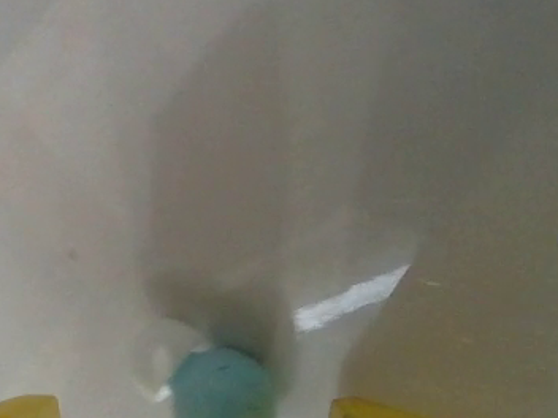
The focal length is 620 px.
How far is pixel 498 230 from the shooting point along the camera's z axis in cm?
7.4

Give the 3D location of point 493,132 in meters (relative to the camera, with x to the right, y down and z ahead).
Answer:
(0.022, -0.008, 0.069)

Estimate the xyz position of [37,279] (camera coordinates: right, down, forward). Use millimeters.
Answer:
(-41, 12, 102)

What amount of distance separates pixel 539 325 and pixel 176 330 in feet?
0.167

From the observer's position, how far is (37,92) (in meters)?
0.081

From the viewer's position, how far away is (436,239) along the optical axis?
77 millimetres

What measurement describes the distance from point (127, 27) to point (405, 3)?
0.032 metres

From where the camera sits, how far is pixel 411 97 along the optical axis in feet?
0.226

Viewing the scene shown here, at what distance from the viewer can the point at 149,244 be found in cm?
9.0

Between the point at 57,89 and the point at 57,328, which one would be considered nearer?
the point at 57,89

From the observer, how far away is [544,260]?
0.075 meters

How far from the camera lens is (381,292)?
0.083 metres

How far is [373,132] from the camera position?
72 millimetres

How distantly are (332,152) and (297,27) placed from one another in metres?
0.015

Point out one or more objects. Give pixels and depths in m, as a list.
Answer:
- tiny light-blue plastic earbud [221,412]: 0.088 m

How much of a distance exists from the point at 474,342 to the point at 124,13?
0.197ft

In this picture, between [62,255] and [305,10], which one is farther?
[62,255]
